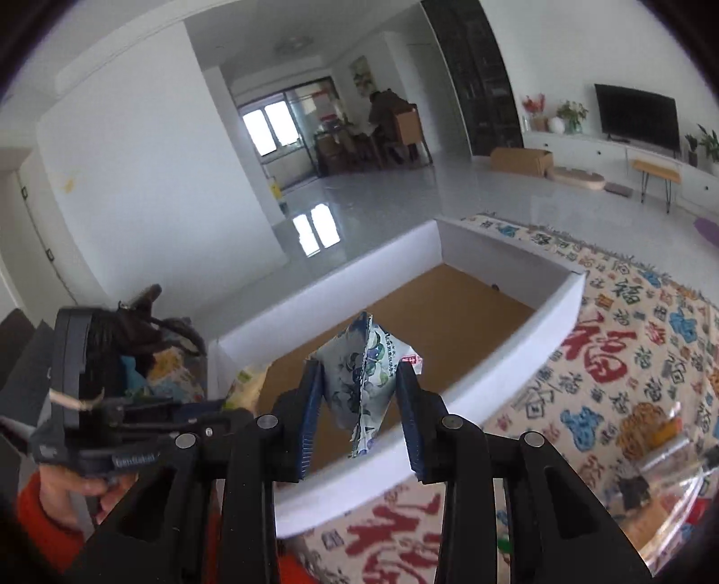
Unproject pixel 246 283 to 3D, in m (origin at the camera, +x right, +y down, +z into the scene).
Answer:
(-0.832, -0.107, 2.001)

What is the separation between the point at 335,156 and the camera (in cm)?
437.5

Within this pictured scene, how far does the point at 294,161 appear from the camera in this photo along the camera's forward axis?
4583 mm

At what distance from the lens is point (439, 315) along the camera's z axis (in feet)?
1.416

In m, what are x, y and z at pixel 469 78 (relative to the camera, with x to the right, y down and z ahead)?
(1.287, -2.480, 2.218)

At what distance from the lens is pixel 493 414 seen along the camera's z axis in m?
0.278

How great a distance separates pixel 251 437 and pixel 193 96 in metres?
2.112

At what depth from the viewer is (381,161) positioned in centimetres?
369.7

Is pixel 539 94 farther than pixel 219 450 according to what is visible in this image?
Yes

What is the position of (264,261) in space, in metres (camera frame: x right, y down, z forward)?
(-0.693, -0.274, 2.021)

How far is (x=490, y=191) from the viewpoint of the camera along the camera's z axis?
2.125 meters

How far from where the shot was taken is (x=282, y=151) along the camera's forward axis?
4415 mm

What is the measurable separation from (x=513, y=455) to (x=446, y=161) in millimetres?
3904

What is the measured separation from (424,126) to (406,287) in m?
3.827

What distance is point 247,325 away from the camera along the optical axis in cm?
42.0

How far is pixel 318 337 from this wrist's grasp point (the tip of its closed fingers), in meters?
0.358

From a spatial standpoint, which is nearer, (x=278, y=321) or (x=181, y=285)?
(x=278, y=321)

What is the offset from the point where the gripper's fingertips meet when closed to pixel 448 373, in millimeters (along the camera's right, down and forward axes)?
(120, 64, 212)

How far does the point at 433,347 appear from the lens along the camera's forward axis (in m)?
0.385

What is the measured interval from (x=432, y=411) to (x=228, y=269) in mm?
2054

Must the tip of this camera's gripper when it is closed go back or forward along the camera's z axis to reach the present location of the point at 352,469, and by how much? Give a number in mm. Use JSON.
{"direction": "forward", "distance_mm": 68}

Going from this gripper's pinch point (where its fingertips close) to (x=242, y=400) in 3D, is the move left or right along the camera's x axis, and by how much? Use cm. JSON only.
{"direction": "left", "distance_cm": 8.8}

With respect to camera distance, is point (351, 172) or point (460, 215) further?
point (351, 172)

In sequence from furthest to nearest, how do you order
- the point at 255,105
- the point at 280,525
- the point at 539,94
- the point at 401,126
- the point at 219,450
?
1. the point at 255,105
2. the point at 401,126
3. the point at 539,94
4. the point at 280,525
5. the point at 219,450

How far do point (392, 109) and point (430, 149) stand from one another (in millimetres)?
874

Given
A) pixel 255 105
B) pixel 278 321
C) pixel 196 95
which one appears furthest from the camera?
pixel 255 105

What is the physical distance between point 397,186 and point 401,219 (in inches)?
38.75
